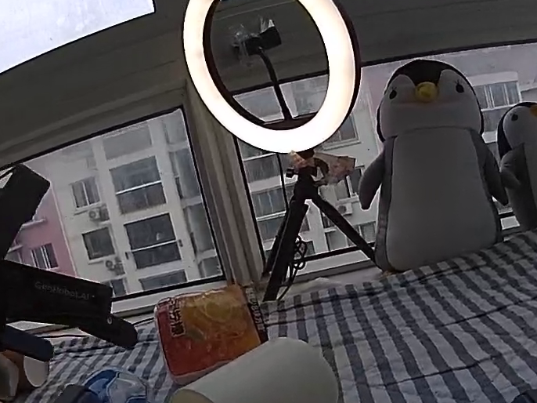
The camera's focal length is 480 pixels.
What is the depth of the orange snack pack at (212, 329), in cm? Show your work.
Real size ≈ 9.3 cm
Edge pixels: (161, 346), (260, 315)
Size in the image = sqrt((260 - 161)^2 + (346 - 315)^2) = 104 px
Depth = focal length * real size / size in the image = 480 * 9.3 / 104 = 42.9 cm
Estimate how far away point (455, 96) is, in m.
0.604
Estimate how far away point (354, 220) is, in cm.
70.6
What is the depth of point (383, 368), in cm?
38.8
